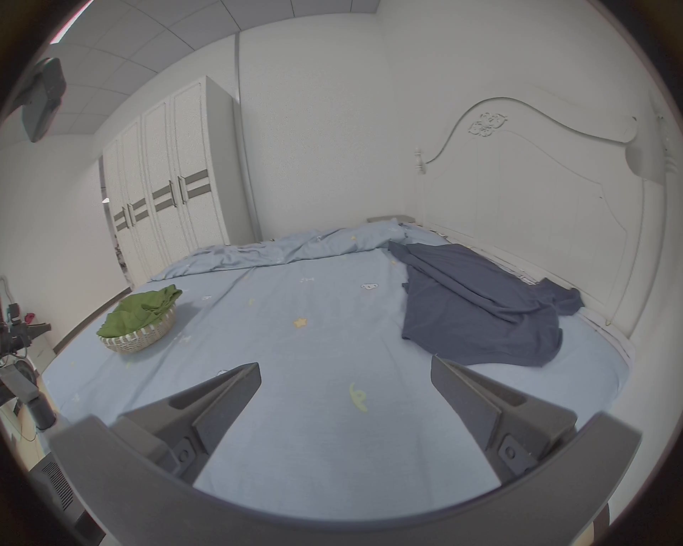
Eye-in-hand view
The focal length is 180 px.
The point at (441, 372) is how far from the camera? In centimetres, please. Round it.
8 cm
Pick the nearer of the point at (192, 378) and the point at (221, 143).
the point at (192, 378)
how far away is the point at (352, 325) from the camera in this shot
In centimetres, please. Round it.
40 cm
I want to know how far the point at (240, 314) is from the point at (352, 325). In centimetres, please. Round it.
32 cm
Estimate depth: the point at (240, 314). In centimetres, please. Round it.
48 cm
